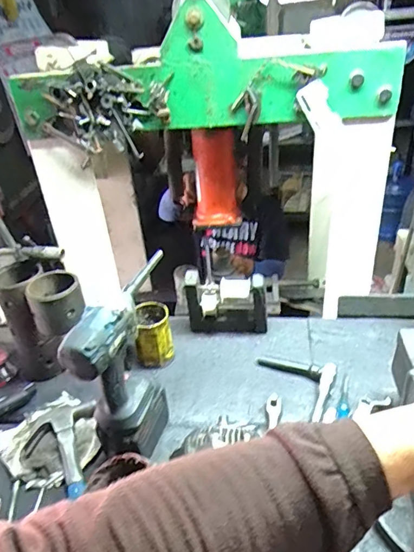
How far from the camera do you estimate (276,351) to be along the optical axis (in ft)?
2.855

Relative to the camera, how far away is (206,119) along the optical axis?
85.6 cm

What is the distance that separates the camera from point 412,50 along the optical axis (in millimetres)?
2136

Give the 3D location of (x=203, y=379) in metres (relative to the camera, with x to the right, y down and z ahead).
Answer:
(-0.007, 0.197, 0.823)

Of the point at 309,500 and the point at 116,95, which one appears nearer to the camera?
the point at 309,500

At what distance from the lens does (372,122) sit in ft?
2.713

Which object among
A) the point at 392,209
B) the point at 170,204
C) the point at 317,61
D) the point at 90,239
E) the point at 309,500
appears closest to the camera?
the point at 309,500

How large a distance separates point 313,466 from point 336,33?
34.14 inches

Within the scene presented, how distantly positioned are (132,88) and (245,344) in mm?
545

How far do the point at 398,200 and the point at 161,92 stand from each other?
70.65 inches

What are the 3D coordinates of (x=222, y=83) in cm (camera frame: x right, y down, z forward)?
(2.9, -35.8, 80.8)

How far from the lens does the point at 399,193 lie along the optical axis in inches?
88.67

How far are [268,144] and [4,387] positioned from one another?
90.5 centimetres

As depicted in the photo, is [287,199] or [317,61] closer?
[317,61]

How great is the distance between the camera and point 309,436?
274mm

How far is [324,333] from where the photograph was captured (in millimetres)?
900

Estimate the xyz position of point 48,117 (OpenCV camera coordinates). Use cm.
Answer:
(-32.6, -32.5, 89.3)

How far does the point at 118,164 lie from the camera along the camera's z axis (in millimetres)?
1118

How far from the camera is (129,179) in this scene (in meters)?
1.194

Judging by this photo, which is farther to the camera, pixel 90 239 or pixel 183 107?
pixel 90 239

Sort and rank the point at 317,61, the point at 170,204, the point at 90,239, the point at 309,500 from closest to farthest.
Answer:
1. the point at 309,500
2. the point at 317,61
3. the point at 90,239
4. the point at 170,204

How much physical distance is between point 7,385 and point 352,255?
78.6 cm

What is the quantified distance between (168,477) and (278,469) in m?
0.068
